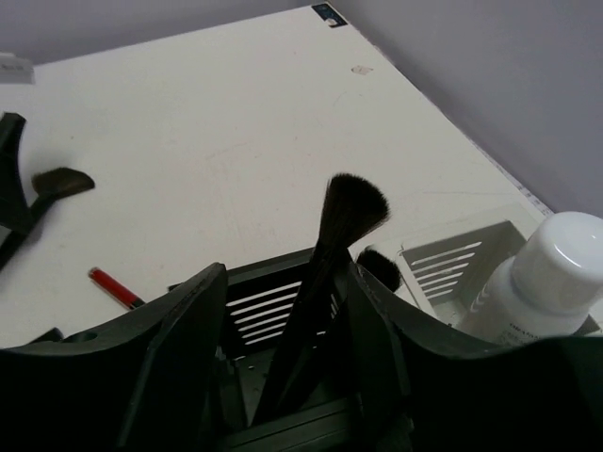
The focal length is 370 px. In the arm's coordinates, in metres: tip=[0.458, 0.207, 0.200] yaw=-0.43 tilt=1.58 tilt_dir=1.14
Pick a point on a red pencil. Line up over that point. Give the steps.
Red pencil: at (128, 298)
Going straight down, the gripper lands at: (295, 353)
Gap right in the picture ≈ -0.161 m
Gap up in the picture ≈ 0.086 m
Picture right, in the arm's axes = (cos(yaw), sin(yaw)) = (cos(-0.43), sin(-0.43)) = (0.909, -0.417)
Picture up, in the arm's axes = (-sin(yaw), cos(yaw)) = (0.417, 0.909)
Move = gap right · picture right + gap up · picture up = -0.161 · (0.909, -0.417) + 0.086 · (0.417, 0.909) = (-0.110, 0.145) m
New position = tip + move = (0.458, 0.207) + (-0.110, 0.145) = (0.348, 0.352) m
Length of the move = √((-0.110)² + 0.145²) = 0.182 m
Lined up before the move (within 0.02 m)? 0.182 ≥ 0.02, so no
